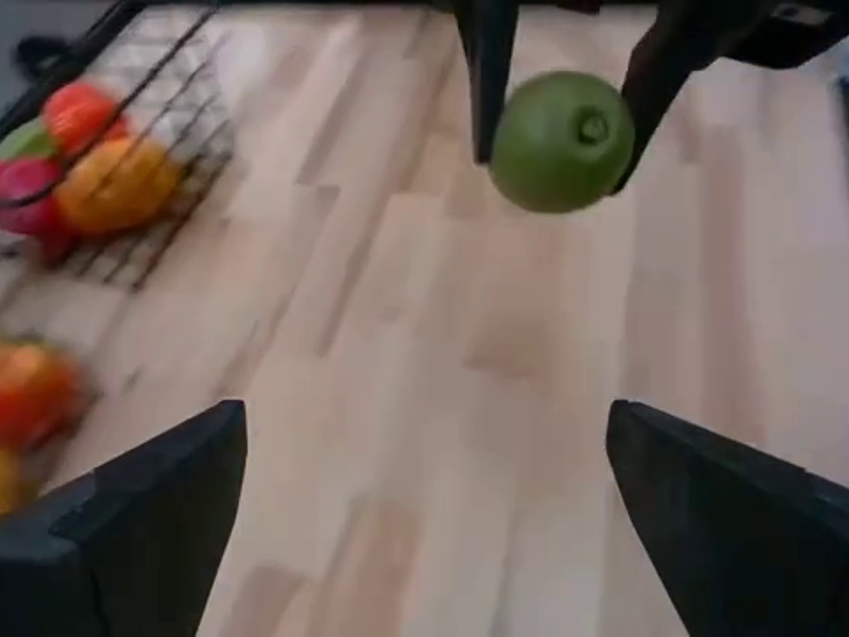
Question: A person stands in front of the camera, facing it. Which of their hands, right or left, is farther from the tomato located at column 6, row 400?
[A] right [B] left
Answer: [B] left

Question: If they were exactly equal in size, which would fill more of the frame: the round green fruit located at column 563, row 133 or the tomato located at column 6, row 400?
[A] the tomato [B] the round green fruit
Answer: [B] the round green fruit

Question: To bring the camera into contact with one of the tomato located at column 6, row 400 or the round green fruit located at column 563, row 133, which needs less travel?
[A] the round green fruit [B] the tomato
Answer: [A] the round green fruit

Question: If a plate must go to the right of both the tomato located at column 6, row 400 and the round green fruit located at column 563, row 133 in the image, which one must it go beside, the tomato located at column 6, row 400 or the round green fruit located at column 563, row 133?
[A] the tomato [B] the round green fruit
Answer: [B] the round green fruit

